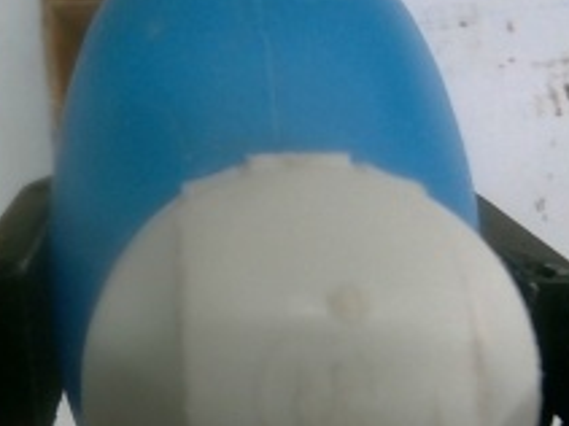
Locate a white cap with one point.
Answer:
(308, 343)

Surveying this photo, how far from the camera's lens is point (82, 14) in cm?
24.9

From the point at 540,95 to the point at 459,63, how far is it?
0.060 meters

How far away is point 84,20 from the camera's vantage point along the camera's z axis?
0.251 m

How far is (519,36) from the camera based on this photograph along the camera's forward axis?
432 millimetres

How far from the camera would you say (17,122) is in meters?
0.407

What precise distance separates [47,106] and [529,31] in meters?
0.345

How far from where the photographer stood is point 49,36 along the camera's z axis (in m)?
0.246

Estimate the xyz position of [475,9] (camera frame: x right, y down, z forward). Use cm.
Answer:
(13.0, -14.2, 42.7)

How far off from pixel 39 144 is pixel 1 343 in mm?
372

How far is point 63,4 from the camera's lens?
0.795 feet

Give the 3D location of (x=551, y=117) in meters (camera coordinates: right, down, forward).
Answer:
(0.182, -0.067, 0.439)

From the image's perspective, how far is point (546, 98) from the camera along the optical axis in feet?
1.434

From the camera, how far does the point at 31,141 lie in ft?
1.339
